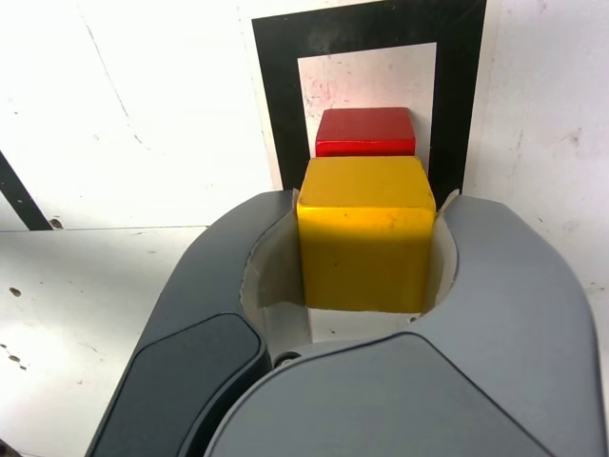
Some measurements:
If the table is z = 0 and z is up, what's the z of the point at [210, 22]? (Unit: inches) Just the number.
0.0
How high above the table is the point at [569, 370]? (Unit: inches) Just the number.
5.7
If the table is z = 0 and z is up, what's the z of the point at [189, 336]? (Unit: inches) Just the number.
5.5
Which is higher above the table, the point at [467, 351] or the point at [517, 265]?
point at [467, 351]
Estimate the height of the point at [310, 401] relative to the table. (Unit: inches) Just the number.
6.0
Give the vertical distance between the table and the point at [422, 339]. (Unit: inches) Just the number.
5.5
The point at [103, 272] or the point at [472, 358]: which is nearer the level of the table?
point at [103, 272]
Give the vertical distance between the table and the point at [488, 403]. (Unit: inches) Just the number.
5.9
